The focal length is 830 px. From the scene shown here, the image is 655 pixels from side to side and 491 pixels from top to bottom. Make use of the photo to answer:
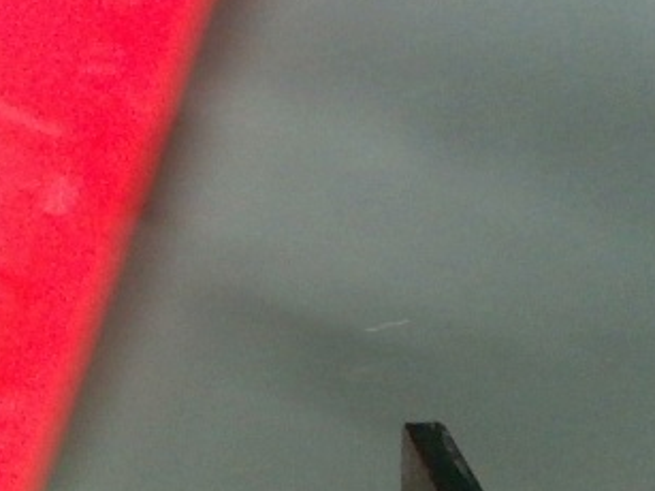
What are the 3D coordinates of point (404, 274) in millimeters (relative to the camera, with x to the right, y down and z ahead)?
(23, 8, 260)

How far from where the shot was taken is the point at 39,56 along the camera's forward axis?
0.758 feet

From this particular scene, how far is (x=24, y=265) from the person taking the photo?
26.9 cm

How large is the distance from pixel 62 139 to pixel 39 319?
0.231ft

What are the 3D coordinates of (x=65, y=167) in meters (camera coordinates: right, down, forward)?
(-0.082, -0.024, 0.249)

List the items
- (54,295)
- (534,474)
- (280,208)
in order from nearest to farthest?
1. (280,208)
2. (54,295)
3. (534,474)

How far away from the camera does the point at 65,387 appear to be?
296 mm

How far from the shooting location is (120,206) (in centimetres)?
24.7

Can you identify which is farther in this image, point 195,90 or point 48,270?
point 48,270

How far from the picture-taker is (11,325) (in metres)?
0.28

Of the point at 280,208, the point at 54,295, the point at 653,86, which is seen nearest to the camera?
the point at 653,86

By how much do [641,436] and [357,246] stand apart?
0.11 meters

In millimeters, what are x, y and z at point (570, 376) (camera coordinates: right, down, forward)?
(74, 40, 273)

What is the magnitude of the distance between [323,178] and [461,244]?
0.150ft

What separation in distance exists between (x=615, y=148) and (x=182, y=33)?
12.2 centimetres

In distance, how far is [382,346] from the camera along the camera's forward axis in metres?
0.27

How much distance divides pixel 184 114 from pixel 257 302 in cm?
6.8

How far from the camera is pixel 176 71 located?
231 mm

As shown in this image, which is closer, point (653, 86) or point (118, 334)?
point (653, 86)

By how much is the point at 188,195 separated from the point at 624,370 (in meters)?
0.14

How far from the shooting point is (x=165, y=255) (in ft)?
0.86

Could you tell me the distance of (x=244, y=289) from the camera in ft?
0.88

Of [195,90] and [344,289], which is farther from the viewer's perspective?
[344,289]
